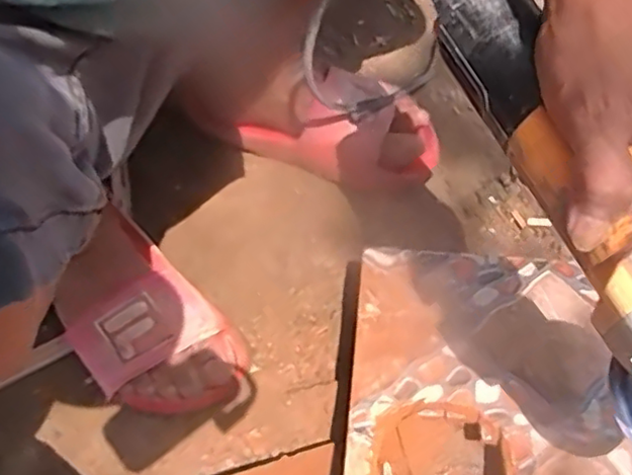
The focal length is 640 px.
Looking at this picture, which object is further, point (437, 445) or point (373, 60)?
point (373, 60)

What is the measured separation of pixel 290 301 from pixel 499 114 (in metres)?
0.294

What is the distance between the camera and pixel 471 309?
472mm

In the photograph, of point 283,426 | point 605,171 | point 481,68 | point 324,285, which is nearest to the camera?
point 605,171

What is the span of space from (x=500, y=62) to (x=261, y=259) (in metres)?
0.328

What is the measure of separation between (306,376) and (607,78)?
338 millimetres

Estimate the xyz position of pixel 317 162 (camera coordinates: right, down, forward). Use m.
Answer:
(0.004, -0.067, 0.602)

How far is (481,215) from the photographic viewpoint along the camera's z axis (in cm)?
59.6

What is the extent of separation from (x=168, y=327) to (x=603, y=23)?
1.234 feet

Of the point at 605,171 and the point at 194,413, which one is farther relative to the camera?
the point at 194,413

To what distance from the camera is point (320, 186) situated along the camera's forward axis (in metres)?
0.605

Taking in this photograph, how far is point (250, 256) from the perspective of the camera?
0.591 meters

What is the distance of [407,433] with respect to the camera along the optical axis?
1.433 ft

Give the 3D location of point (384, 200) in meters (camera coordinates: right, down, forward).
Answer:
(0.066, -0.034, 0.599)

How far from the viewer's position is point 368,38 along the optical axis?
706 millimetres

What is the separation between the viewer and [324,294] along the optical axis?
55.7 cm

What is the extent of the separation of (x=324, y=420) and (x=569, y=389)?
0.600ft

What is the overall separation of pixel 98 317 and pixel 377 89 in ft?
1.040

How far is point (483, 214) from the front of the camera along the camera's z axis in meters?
0.597

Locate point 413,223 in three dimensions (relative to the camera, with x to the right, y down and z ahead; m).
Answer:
(0.092, -0.013, 0.593)

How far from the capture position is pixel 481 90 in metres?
0.319

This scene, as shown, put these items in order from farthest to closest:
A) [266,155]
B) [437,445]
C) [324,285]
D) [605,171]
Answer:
[266,155]
[324,285]
[437,445]
[605,171]

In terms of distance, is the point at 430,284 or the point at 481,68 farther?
the point at 430,284
